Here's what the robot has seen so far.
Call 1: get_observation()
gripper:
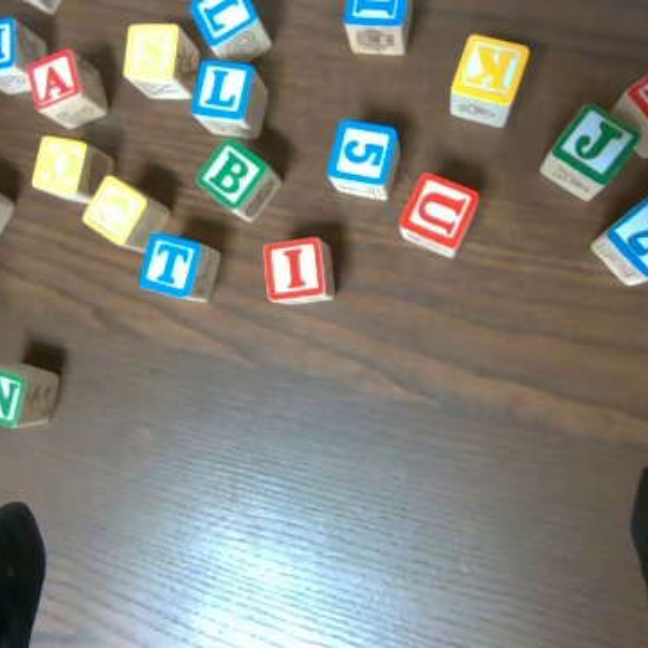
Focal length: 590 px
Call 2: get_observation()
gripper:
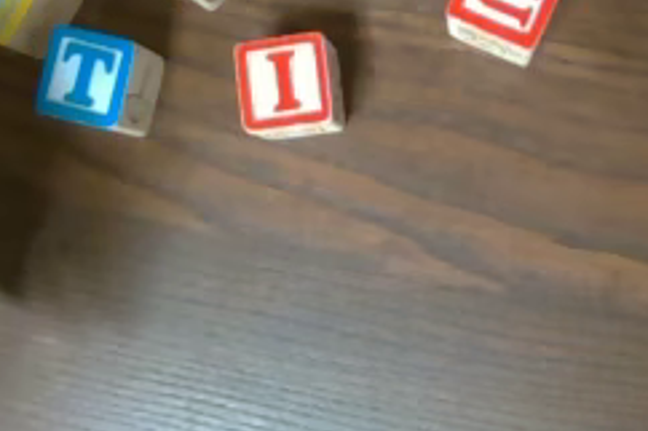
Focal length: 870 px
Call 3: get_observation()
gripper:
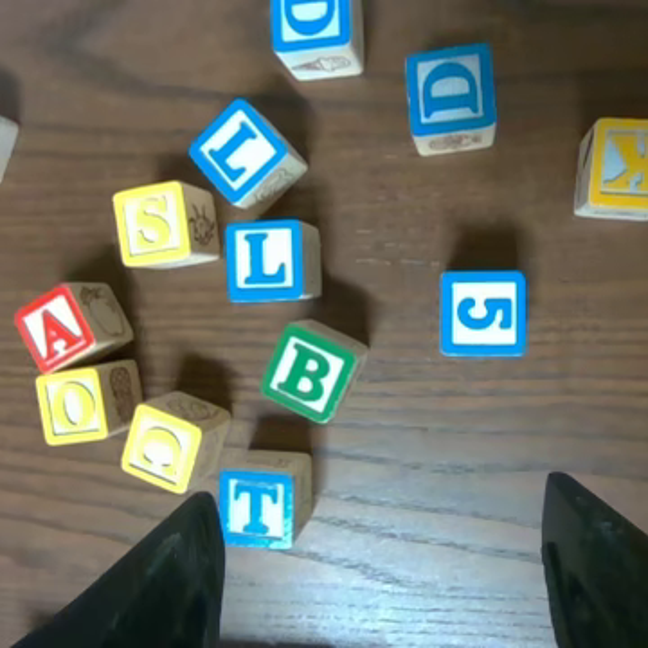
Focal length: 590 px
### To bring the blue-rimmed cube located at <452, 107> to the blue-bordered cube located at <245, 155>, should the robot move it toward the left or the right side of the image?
left

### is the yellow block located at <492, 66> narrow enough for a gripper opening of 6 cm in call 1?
Yes.

